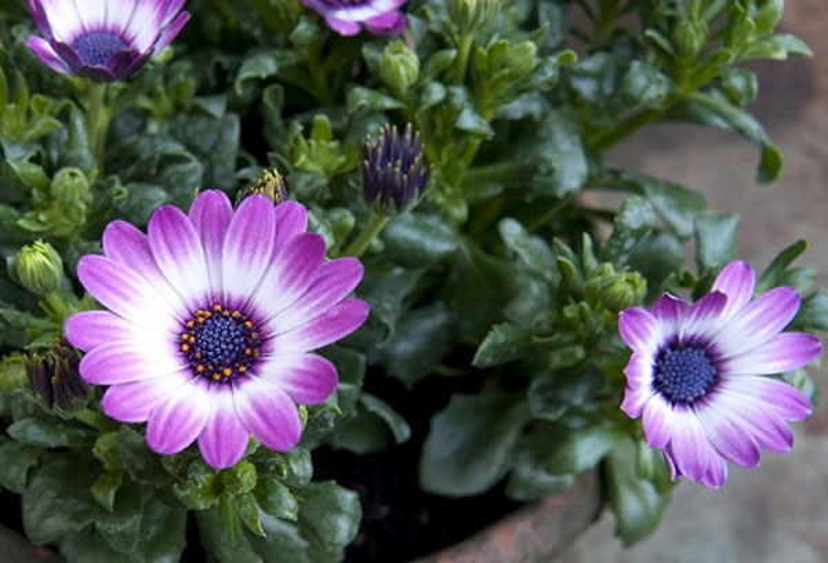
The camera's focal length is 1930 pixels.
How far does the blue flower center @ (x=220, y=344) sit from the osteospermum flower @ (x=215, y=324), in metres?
About 0.006 metres.
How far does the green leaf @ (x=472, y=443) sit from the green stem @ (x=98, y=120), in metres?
About 0.117 metres.
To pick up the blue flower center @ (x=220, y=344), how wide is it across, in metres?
About 0.015 metres.
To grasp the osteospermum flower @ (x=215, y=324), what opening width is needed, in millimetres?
About 55 millimetres.
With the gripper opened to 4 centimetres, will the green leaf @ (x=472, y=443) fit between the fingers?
Yep.
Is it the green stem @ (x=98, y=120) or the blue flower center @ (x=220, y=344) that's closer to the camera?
The blue flower center.
